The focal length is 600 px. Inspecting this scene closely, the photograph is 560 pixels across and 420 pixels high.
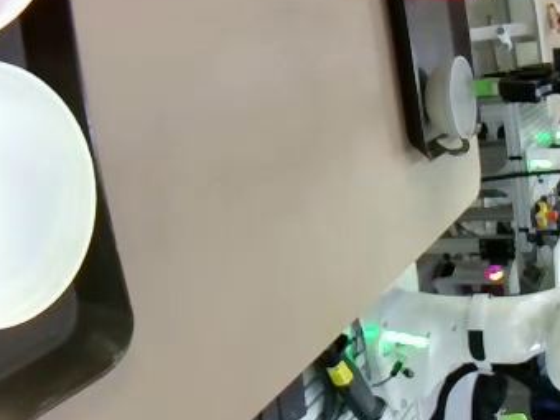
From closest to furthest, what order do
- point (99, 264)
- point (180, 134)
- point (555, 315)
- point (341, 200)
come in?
point (99, 264), point (180, 134), point (341, 200), point (555, 315)

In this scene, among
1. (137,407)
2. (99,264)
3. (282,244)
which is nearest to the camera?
(99,264)

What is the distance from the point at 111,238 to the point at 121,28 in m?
0.139

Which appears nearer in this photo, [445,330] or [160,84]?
[160,84]

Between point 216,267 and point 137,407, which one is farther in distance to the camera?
point 216,267

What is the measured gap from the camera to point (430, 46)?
2.688ft

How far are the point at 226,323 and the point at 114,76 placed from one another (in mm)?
201

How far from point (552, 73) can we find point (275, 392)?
54.4cm

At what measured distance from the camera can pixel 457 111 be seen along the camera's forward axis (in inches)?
30.53

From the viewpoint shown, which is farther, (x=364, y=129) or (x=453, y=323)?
(x=453, y=323)

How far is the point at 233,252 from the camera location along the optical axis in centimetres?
45.7

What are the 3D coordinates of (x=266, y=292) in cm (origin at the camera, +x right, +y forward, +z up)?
(-1.2, 49.1, -6.8)

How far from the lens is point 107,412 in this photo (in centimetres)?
34.9

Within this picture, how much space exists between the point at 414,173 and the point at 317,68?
0.261m

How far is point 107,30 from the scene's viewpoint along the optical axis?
35.7 cm

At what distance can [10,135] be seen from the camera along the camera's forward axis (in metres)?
0.265

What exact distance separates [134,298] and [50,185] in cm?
11.8

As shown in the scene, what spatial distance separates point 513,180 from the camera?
2315 mm

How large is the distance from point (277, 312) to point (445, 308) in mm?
535

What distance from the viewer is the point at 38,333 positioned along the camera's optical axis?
0.309 meters

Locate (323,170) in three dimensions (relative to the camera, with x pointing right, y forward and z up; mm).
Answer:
(42, 574, 38)

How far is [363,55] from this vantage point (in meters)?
0.652

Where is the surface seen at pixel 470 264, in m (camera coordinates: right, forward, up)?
(0.879, 2.667, -0.252)
